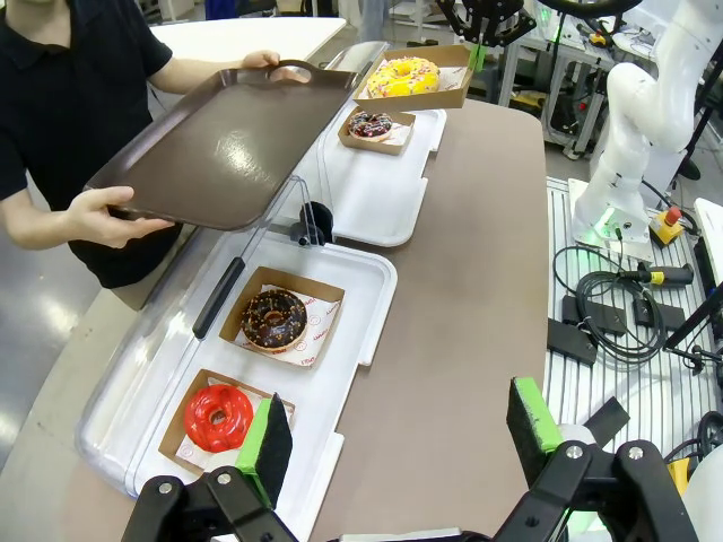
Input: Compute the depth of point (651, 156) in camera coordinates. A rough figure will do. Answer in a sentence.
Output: Along the camera's viewing axis, point (651, 156) is 66 in out.
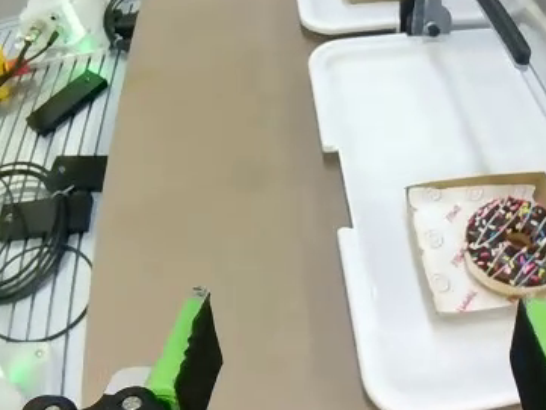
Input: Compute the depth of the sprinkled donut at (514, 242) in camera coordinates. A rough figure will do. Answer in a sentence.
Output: Along the camera's viewing axis, the sprinkled donut at (514, 242) is 18 in out.
